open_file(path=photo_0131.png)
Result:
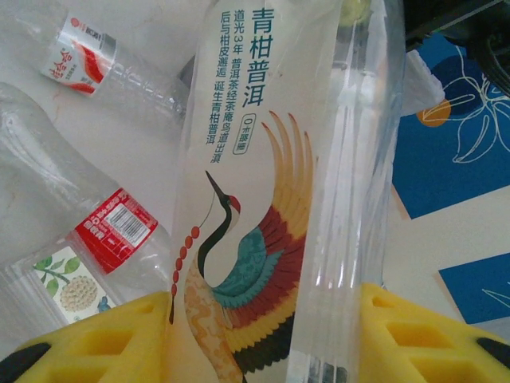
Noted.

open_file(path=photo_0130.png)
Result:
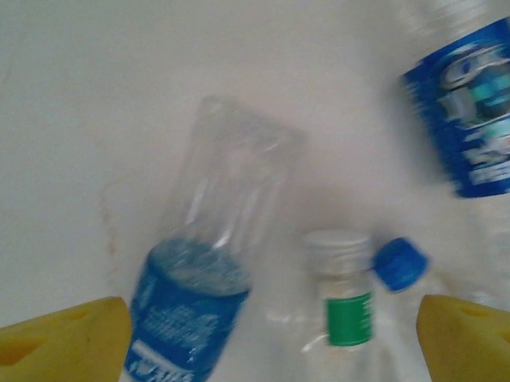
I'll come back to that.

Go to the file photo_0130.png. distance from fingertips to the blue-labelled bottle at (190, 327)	10cm
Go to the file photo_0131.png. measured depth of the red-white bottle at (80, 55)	30cm
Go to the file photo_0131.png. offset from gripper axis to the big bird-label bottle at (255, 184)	0cm left and 4cm up
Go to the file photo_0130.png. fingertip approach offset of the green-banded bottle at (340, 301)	7cm
